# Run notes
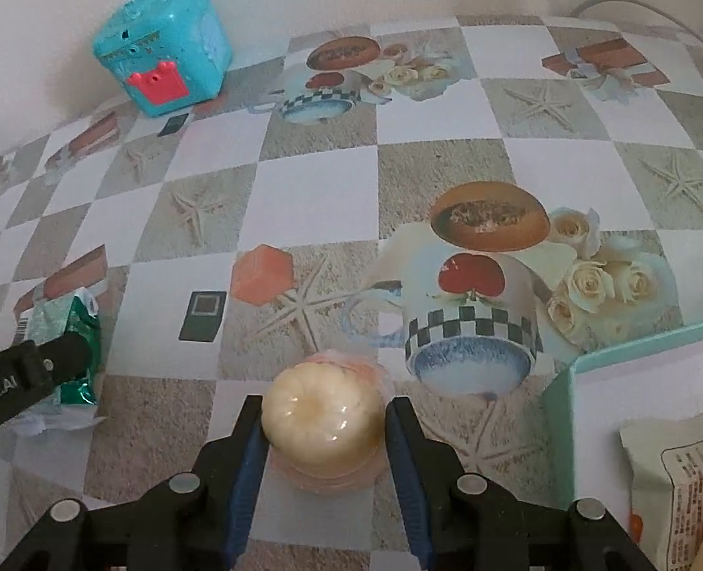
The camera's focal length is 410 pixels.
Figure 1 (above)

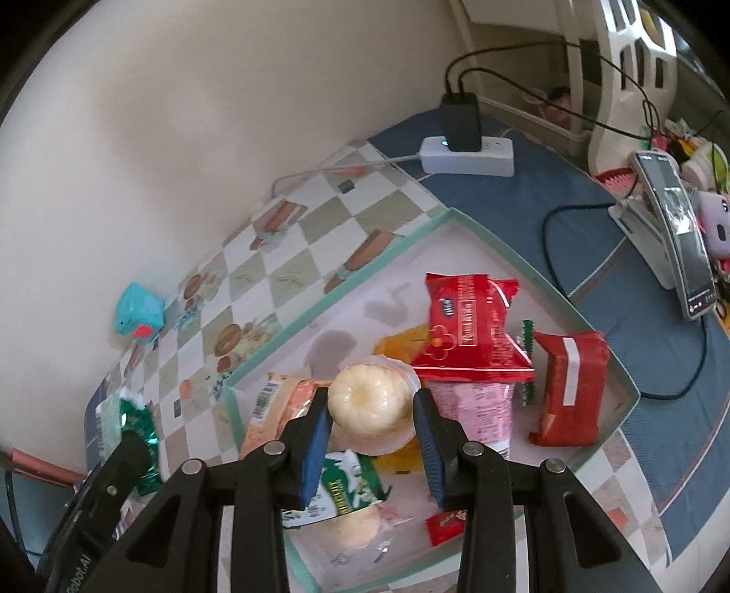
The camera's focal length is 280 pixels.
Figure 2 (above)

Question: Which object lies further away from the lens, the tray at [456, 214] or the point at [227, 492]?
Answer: The tray at [456, 214] is deeper.

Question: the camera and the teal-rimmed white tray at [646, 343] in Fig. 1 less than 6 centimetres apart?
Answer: no

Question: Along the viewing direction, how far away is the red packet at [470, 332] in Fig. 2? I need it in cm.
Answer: Around 15.3 centimetres.

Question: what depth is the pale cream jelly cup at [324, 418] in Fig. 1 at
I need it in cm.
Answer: Roughly 9.7 centimetres.

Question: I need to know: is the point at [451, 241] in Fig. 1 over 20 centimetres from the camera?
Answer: no

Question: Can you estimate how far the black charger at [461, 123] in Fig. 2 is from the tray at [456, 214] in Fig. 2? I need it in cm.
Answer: It's about 11.5 centimetres.

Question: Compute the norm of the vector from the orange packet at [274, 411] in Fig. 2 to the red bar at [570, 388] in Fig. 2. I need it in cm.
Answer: Straight line: 20.4 centimetres.

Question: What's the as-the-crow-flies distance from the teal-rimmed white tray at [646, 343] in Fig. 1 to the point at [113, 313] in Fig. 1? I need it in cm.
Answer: Approximately 23.4 centimetres.

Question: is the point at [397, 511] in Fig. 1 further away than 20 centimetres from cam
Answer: no

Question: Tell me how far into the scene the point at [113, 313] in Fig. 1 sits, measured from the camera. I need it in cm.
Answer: 18.7 centimetres or so.

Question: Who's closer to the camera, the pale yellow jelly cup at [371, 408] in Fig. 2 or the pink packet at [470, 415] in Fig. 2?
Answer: The pale yellow jelly cup sits closer.

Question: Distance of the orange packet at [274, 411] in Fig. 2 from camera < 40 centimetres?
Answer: yes

